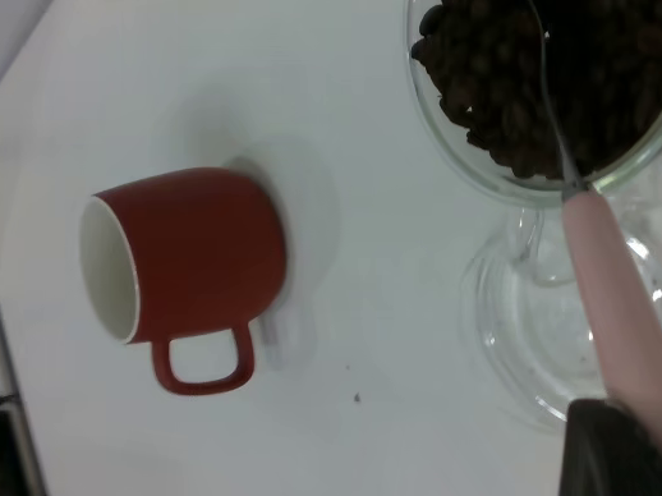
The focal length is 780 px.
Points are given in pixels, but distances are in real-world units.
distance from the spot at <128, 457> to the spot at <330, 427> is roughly 33.3 centimeters
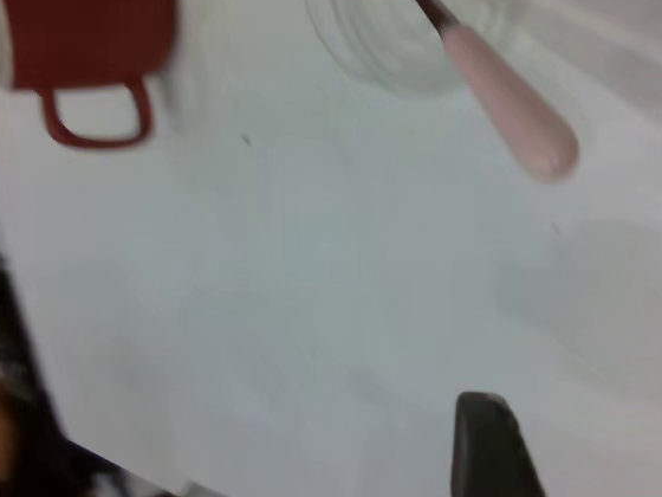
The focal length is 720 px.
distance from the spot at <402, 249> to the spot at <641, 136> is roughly 11.1 centimeters
